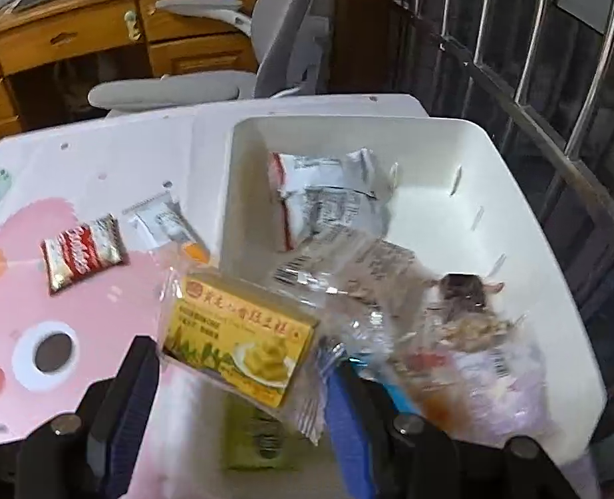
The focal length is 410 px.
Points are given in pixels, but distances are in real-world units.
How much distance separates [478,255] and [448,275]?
0.063 m

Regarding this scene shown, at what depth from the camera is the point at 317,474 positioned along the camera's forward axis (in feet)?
0.795

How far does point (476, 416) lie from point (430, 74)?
2.161ft

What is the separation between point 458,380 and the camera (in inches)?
9.68

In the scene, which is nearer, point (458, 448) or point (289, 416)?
point (458, 448)

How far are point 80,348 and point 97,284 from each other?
68 millimetres

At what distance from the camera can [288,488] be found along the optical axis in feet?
0.766

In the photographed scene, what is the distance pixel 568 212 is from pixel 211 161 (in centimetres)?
43.2

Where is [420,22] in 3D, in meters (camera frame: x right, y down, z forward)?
(0.236, -0.427, 0.676)

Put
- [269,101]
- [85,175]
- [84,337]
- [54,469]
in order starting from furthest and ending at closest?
[269,101] → [85,175] → [84,337] → [54,469]

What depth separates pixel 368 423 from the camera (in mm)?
83

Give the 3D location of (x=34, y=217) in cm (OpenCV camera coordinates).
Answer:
(-31.3, -3.7, 39.4)

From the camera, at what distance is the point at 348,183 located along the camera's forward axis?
35.3 centimetres

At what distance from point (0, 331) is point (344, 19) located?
88.5 centimetres

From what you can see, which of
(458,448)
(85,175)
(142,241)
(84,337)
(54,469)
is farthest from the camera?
(85,175)

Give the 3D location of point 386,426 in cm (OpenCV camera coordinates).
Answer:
(1.9, 3.8, 8.2)

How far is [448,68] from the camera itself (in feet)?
2.068

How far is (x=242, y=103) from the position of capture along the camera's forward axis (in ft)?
1.793

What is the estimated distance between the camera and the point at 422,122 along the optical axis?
0.372 metres

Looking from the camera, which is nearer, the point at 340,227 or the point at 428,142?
the point at 340,227

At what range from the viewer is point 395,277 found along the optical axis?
0.294m

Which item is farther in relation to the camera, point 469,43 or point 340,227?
point 469,43

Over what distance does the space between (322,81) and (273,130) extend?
672 millimetres
